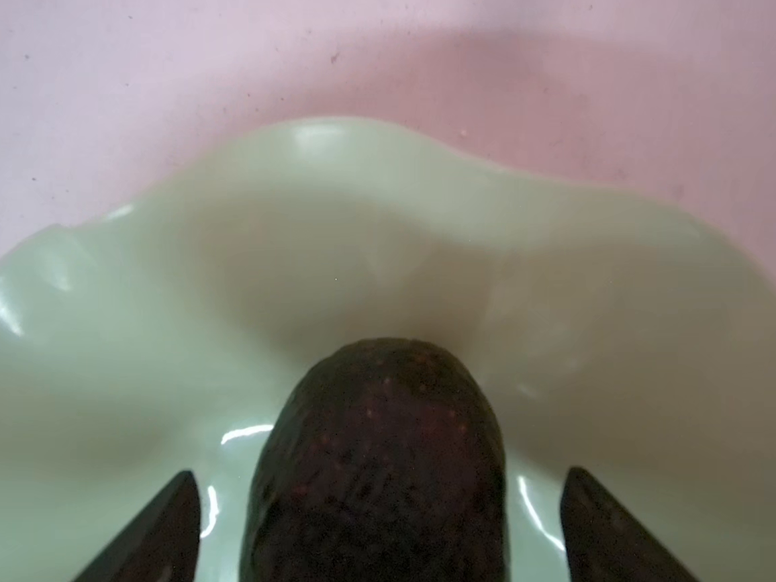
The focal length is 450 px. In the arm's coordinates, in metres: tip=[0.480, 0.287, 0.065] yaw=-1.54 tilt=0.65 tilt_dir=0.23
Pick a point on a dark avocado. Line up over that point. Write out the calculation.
Dark avocado: at (374, 542)
Where the gripper would land: (370, 493)
Offset right in the picture ≈ 0.002 m
Offset up in the picture ≈ -0.004 m
Picture right, in the arm's axes = (cos(yaw), sin(yaw)) = (cos(-1.54), sin(-1.54)) = (0.031, -1.000)
Picture up, in the arm's axes = (-sin(yaw), cos(yaw)) = (1.000, 0.031)
Move = offset right · picture right + offset up · picture up = 0.002 · (0.031, -1.000) + (-0.004) · (1.000, 0.031) = (-0.004, -0.002) m
Target = tip + move = (0.480, 0.287) + (-0.004, -0.002) = (0.476, 0.285) m
Length of the move = √((-0.004)² + (-0.002)²) = 0.004 m
Lined up to begin with (within 0.02 m)? 0.004 < 0.02, so yes
